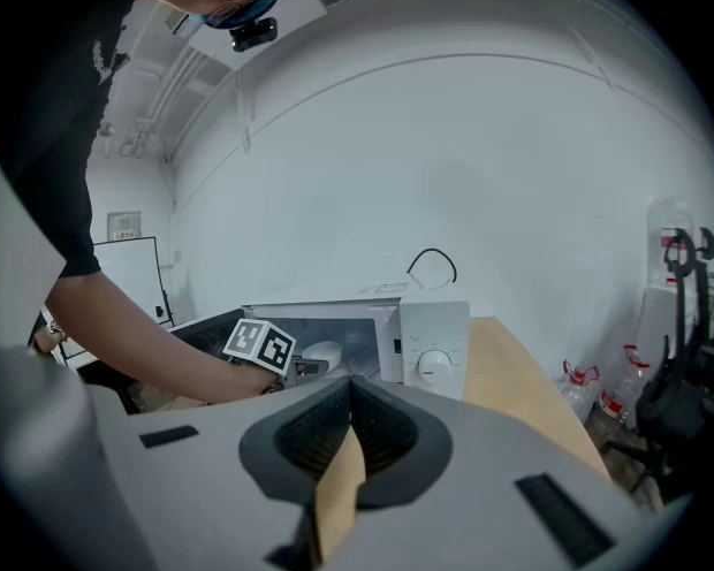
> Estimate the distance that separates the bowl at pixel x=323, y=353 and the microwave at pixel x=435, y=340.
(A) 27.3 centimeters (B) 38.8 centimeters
(A)
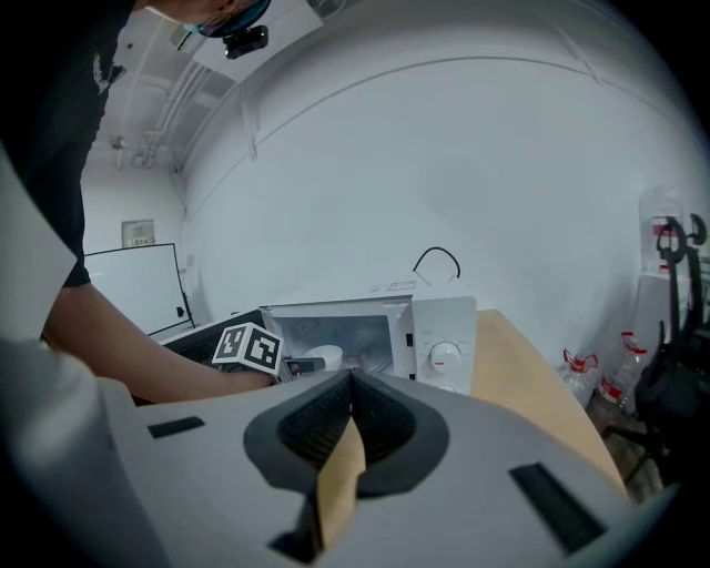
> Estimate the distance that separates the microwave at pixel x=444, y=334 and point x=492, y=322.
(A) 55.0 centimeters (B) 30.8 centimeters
(A)
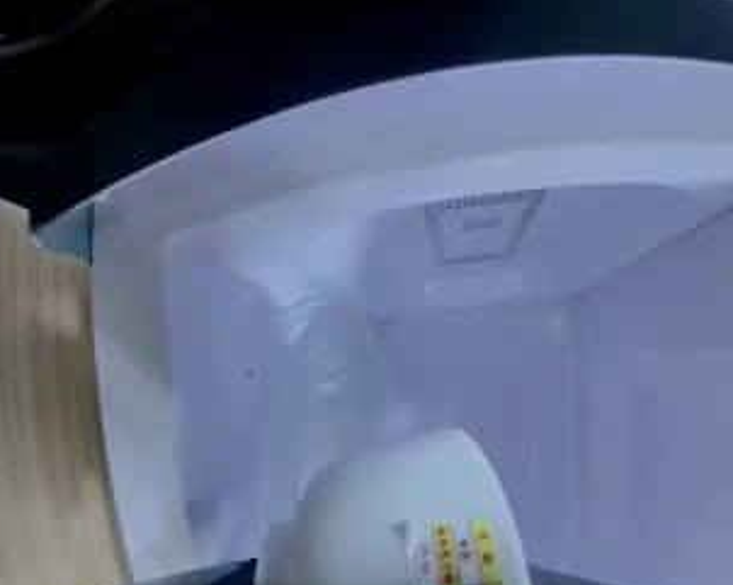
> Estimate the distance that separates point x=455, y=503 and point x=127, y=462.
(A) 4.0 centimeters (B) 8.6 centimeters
(B)
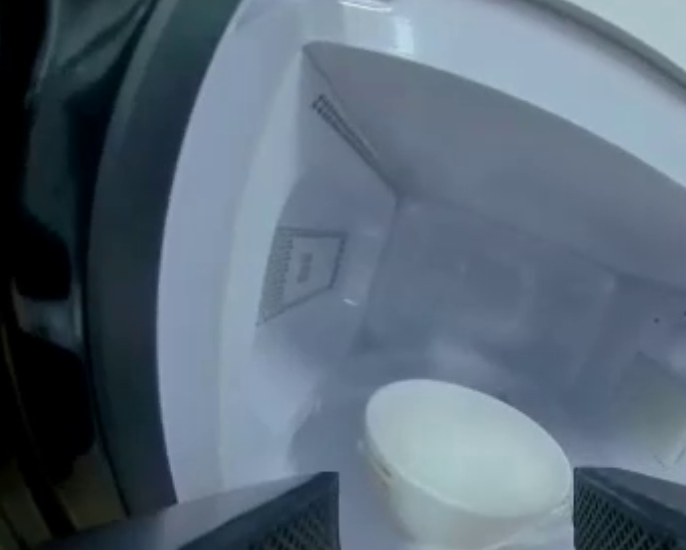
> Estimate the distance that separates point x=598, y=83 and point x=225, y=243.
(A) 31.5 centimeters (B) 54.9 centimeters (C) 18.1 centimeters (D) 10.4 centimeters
(D)
